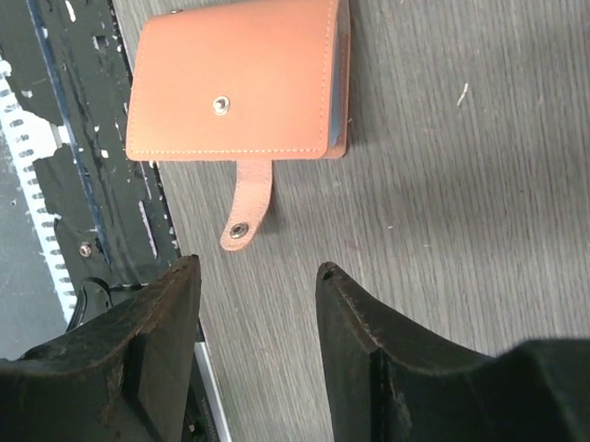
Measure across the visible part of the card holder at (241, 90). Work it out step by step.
Actual size ≈ 11.9 cm
Opposite edges: (237, 3), (237, 250)
Apparent size = 250 - 3 = 247 px
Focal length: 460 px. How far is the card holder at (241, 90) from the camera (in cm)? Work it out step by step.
Distance from the camera = focal length * actual size / apparent size = 460 * 11.9 / 247 = 22.2 cm
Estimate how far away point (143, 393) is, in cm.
7.9
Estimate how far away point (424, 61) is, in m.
0.201
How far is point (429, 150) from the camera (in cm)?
21.1
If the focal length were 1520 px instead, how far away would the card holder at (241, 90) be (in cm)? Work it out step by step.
Distance from the camera = focal length * actual size / apparent size = 1520 * 11.9 / 247 = 73.2 cm
